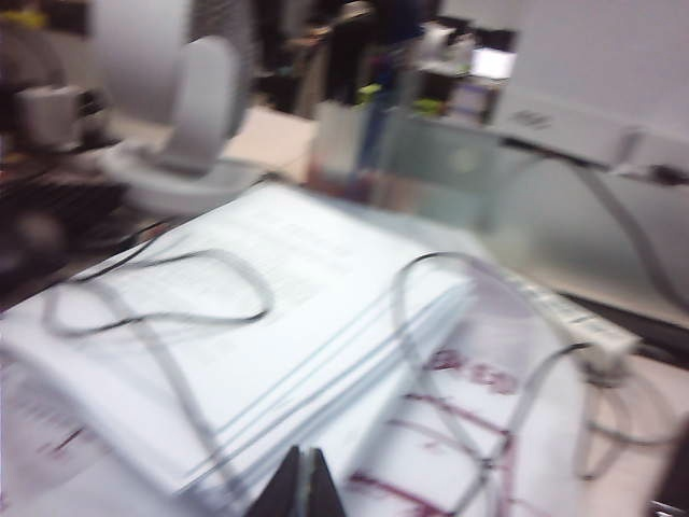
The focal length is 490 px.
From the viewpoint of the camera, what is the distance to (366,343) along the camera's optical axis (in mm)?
334

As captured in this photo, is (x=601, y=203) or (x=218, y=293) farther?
(x=601, y=203)

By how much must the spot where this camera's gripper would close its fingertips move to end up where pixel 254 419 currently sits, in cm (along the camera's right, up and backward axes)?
(-4.2, -4.5, -16.0)

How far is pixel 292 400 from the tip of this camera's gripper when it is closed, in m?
0.184

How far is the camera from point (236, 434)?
0.800 feet

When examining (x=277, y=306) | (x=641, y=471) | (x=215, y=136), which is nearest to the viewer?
(x=277, y=306)

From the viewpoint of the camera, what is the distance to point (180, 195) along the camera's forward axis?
582mm

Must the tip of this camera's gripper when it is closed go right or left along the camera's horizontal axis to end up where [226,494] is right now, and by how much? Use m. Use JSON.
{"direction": "left", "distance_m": 0.048}

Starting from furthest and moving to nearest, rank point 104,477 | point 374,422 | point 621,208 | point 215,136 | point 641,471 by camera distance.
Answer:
1. point 621,208
2. point 215,136
3. point 641,471
4. point 374,422
5. point 104,477

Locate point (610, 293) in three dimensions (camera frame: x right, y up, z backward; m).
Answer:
(0.359, -0.047, -0.686)

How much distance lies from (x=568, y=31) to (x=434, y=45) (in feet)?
11.199

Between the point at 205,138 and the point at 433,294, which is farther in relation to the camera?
the point at 205,138

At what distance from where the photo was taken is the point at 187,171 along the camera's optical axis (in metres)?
0.637

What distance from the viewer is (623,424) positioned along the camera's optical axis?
434mm

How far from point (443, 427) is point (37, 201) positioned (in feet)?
1.498

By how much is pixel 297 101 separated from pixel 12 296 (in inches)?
145.39

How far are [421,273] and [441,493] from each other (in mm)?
192

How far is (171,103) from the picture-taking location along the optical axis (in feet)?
1.756

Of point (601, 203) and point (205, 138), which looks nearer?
point (205, 138)

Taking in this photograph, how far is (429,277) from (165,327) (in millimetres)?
226

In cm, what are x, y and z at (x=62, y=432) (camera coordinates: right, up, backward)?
(-15.3, -9.1, -25.8)

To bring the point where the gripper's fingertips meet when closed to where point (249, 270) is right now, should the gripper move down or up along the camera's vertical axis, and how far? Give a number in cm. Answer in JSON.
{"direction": "up", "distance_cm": 2.9}

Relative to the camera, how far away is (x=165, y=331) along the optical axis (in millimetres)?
302

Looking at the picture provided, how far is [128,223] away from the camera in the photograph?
54.1 cm

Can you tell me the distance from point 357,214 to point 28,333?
0.335 m

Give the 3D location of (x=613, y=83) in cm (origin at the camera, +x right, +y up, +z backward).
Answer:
(40.2, 27.4, -76.2)

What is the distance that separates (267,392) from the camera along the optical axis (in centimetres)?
27.3
